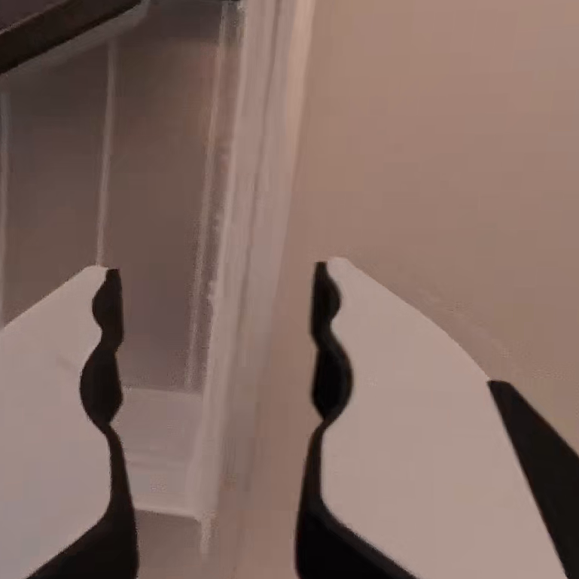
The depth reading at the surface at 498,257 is 21 cm.
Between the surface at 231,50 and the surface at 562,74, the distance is 10 cm.
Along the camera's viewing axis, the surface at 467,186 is 21 cm out.
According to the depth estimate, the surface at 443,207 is 21 cm from the camera.
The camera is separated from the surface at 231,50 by 20 cm.
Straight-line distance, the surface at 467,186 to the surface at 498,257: 3 cm.
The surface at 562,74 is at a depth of 21 cm.
